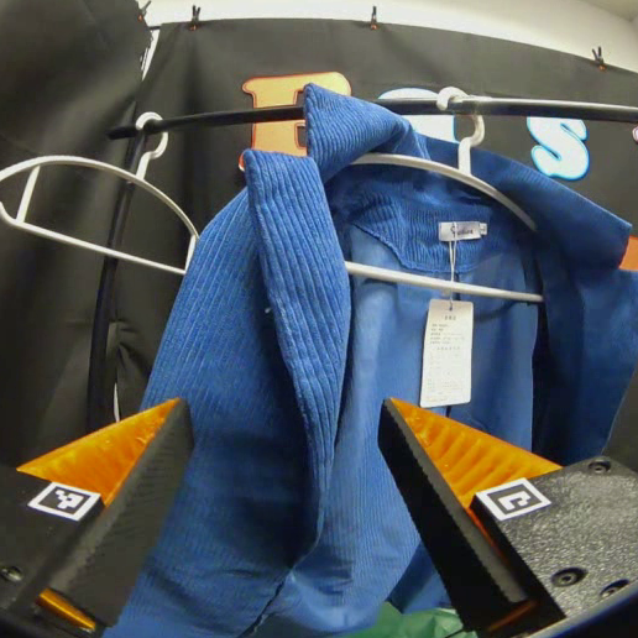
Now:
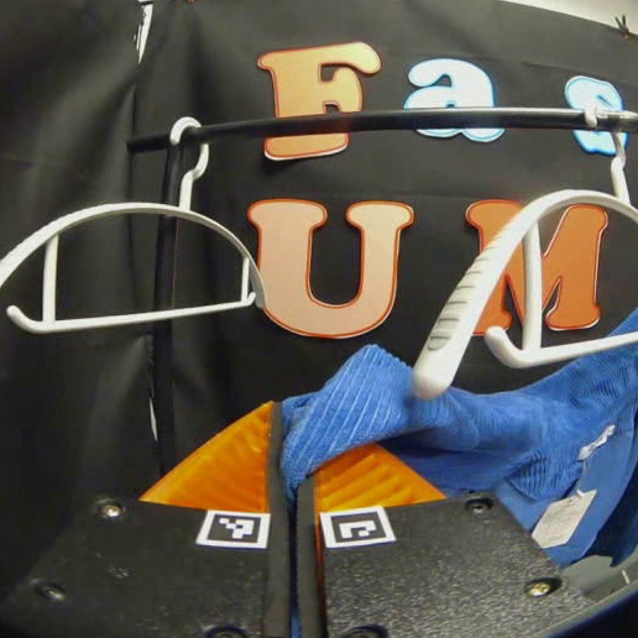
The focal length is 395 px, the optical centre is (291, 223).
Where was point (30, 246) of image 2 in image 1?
[17, 168]
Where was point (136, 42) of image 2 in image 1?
[142, 62]
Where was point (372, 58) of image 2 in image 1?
[344, 86]
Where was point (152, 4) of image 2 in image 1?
[159, 29]
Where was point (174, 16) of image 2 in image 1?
[177, 42]
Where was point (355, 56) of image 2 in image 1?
[329, 84]
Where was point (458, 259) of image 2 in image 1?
hidden
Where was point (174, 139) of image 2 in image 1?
[139, 126]
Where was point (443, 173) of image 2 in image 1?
hidden
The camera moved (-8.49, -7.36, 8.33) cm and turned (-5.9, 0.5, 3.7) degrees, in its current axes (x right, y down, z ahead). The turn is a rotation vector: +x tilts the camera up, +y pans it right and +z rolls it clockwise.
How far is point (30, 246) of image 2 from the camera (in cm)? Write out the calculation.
Match in image 1: (17, 168)
Lens distortion: too large to triangulate
Estimated depth ≈ 16.2 cm
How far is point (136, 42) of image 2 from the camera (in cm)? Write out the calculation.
Match in image 1: (142, 62)
Lens distortion: too large to triangulate
Estimated depth ≈ 84.4 cm
